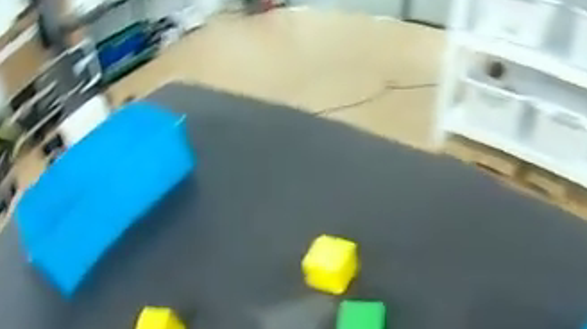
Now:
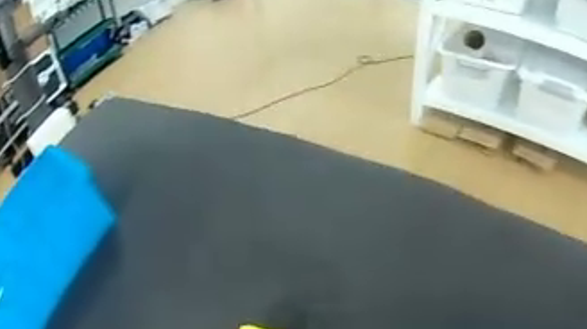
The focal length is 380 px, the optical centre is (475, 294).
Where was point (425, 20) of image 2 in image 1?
[450, 49]
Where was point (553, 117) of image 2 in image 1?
[565, 147]
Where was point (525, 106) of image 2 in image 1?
[539, 135]
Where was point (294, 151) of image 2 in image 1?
[351, 135]
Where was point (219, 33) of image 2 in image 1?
[251, 46]
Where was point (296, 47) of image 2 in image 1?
[326, 67]
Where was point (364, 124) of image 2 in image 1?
hidden
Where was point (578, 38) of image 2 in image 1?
out of view
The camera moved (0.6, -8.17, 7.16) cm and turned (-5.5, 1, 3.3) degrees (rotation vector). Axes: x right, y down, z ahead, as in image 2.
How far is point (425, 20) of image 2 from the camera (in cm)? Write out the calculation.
Match in image 1: (450, 49)
Lens distortion: too large to triangulate
Depth by eye ≈ 107.5 cm
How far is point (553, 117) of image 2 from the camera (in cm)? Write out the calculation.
Match in image 1: (565, 147)
Lens distortion: too large to triangulate
Depth by eye ≈ 126.1 cm
